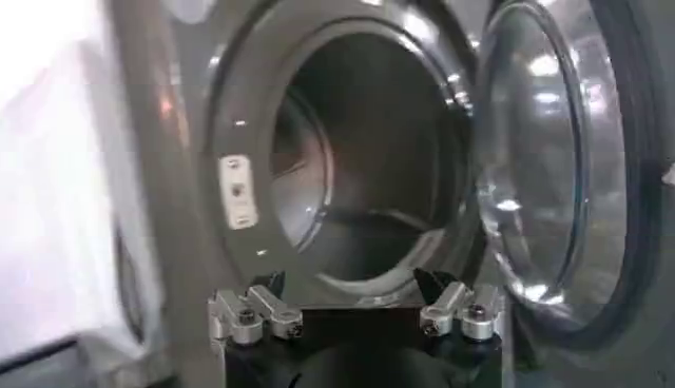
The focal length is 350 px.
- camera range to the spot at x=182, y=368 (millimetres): 367
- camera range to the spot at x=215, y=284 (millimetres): 371
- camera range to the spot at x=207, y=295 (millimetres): 368
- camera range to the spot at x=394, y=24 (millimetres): 555
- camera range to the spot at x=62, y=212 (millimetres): 770
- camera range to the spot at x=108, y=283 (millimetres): 834
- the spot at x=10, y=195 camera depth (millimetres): 713
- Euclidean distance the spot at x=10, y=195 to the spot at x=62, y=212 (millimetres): 92
